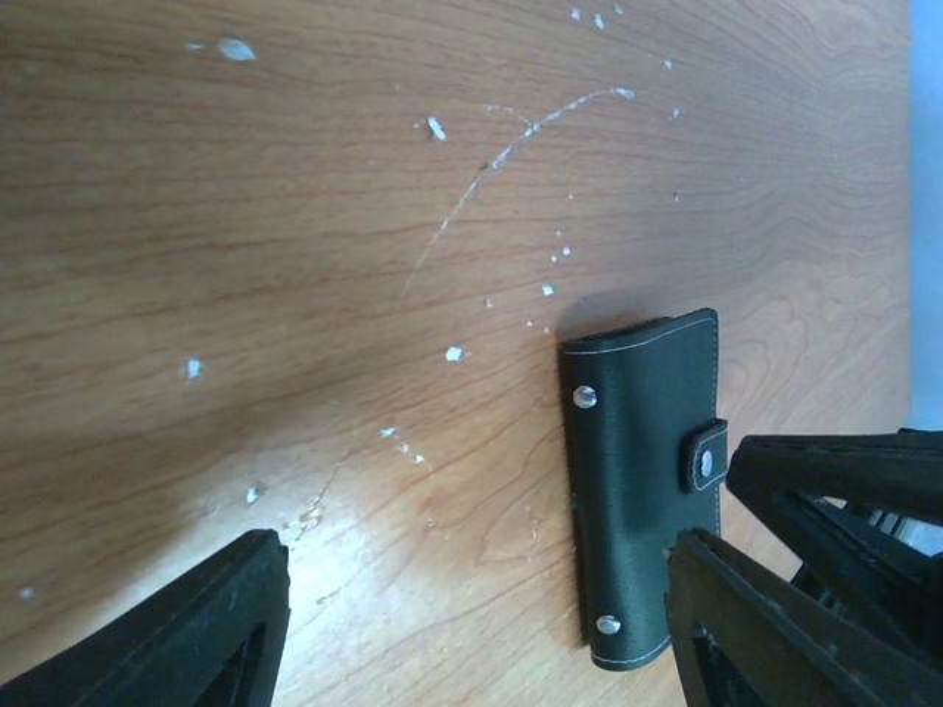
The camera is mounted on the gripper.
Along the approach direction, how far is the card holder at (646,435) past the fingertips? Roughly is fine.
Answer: ~81 millimetres.
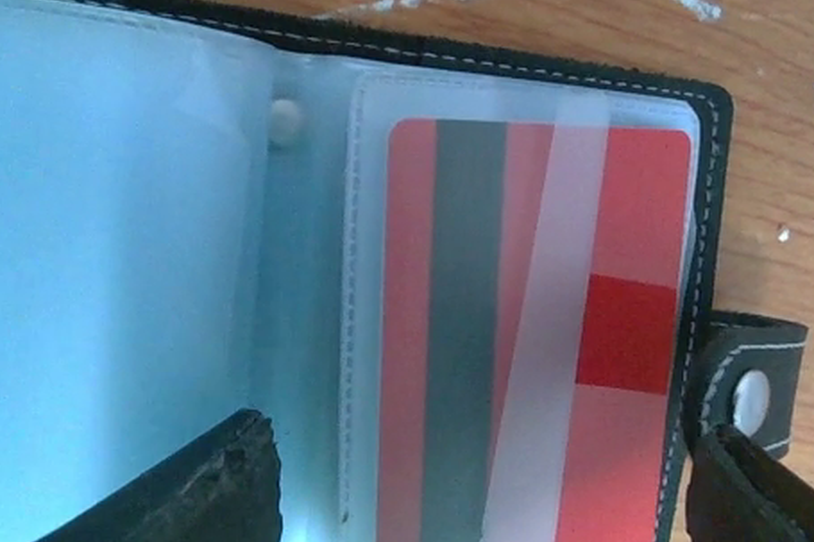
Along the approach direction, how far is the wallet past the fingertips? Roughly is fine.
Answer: ~12 millimetres.
